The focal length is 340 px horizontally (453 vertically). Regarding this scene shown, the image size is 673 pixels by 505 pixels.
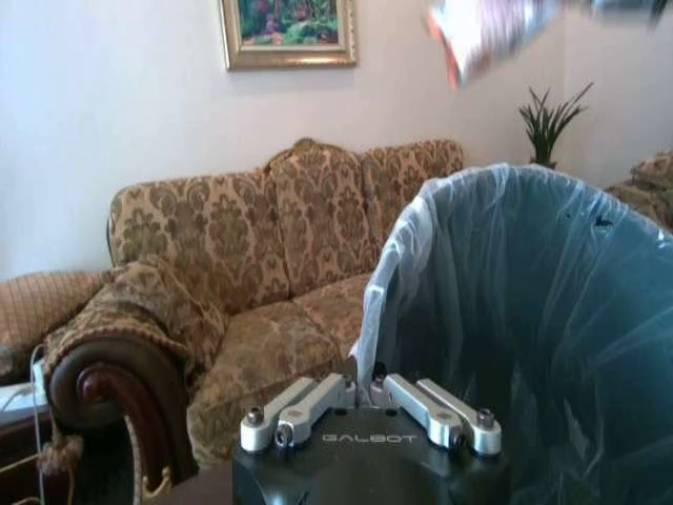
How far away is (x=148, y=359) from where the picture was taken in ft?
3.35

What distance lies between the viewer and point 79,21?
5.127 feet

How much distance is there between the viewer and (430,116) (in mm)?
2436

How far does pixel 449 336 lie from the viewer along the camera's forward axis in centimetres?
28.1

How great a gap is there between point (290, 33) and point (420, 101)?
958 mm

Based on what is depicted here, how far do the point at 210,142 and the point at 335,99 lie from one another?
77.9 cm

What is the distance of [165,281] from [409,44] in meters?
1.93

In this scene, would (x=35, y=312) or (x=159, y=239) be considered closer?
(x=35, y=312)

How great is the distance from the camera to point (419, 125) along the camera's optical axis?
7.872ft

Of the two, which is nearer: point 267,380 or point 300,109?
point 267,380

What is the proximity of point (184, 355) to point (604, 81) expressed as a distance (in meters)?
3.49

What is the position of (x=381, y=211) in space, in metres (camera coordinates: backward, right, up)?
(-1.956, 0.245, 0.188)

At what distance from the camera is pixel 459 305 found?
277 mm

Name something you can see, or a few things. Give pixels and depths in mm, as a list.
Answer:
- liner (526, 315): 282 mm

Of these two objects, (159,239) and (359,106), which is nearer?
(159,239)

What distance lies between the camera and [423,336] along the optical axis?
10.59 inches

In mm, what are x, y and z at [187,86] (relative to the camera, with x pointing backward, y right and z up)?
(-1772, -781, 658)

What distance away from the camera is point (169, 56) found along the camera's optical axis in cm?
172.5
